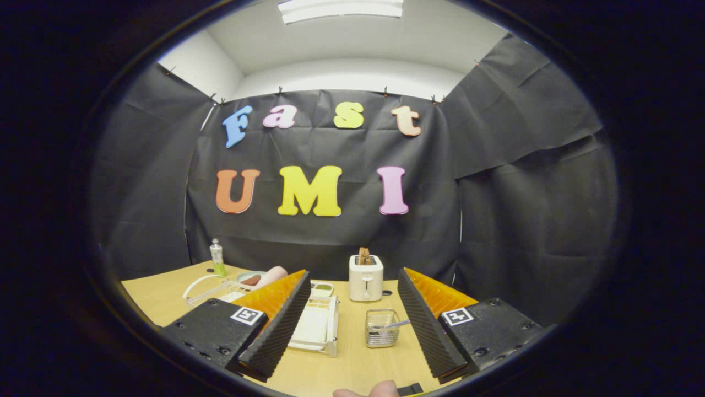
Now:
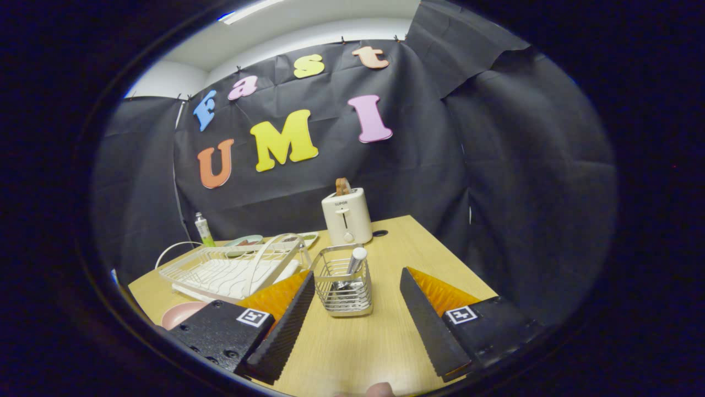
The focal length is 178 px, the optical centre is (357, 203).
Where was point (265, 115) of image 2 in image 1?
[298, 159]
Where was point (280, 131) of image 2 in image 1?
[309, 181]
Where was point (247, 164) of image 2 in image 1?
[268, 202]
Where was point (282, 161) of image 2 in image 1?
[305, 211]
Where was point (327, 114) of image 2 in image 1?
[357, 177]
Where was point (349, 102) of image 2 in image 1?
[378, 170]
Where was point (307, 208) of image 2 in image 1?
[320, 260]
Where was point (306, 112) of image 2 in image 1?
[338, 171]
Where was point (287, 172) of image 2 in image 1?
[307, 223]
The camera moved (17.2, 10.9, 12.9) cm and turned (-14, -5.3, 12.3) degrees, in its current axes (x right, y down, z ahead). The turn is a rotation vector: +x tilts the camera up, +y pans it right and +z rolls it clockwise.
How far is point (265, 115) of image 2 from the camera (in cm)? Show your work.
Same point in image 1: (298, 159)
Lens distortion: too large to triangulate
Estimated depth ≈ 75.3 cm
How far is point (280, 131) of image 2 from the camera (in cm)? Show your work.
Same point in image 1: (309, 181)
Lens distortion: too large to triangulate
Estimated depth ≈ 76.8 cm
